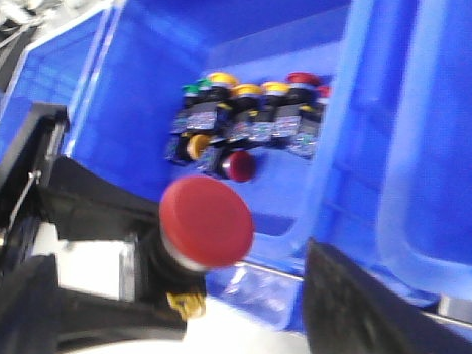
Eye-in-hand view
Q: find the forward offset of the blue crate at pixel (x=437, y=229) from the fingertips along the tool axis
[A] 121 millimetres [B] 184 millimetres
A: A
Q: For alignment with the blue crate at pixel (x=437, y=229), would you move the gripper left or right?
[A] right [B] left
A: A
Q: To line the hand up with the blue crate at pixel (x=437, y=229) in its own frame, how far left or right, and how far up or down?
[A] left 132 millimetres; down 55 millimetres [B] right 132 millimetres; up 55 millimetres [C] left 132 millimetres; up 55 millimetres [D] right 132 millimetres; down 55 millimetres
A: D
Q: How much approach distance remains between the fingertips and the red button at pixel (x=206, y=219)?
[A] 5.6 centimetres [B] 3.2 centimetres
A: A
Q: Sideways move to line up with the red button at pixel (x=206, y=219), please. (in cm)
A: right 1.0 centimetres
